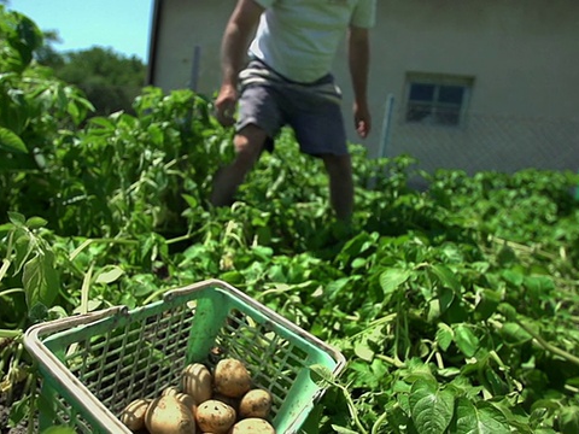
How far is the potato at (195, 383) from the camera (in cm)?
102.9
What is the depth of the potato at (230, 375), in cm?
102.3
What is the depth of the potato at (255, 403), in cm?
98.6
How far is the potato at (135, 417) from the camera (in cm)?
91.5
